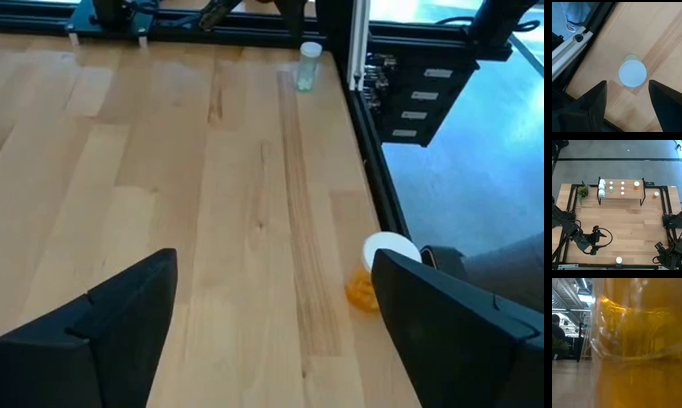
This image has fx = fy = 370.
* **est. distance the surface at (425, 297) to the surface at (389, 126):** 69 centimetres
* **est. distance the surface at (396, 88) to the surface at (73, 41):** 54 centimetres
* **est. distance the surface at (467, 383) to the surface at (542, 166):** 206 centimetres
* **more distant of the surface at (389, 126) / the surface at (467, 383):** The surface at (389, 126)
* **viewer distance to the surface at (396, 88):** 66 centimetres
* **the surface at (542, 166) camera distance:** 175 centimetres
